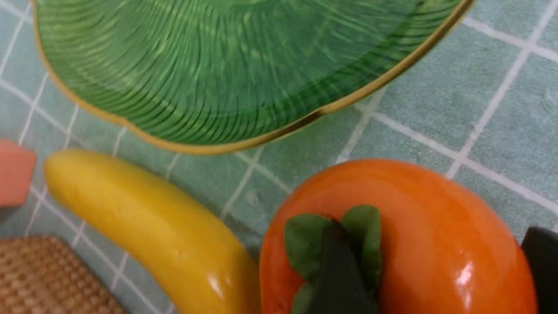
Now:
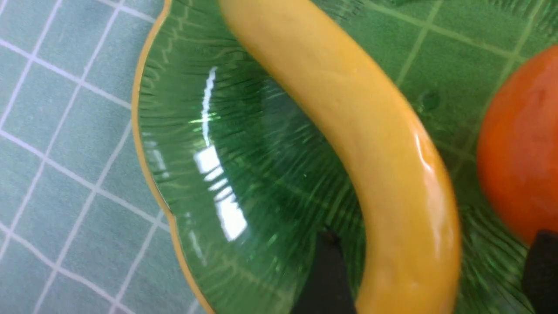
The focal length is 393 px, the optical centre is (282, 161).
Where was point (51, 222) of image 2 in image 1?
out of view
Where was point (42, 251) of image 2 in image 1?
out of view
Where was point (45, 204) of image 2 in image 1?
out of view
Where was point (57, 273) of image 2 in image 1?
out of view
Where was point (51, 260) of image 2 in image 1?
out of view
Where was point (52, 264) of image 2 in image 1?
out of view
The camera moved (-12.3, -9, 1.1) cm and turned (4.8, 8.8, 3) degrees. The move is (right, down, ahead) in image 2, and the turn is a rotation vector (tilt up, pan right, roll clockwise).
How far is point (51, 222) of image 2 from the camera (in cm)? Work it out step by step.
Same point in image 1: out of view, so can't triangulate
Estimated depth ~ 23.8 cm
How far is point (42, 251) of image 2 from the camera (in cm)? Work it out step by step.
Same point in image 1: out of view, so can't triangulate
Estimated depth ~ 23.7 cm
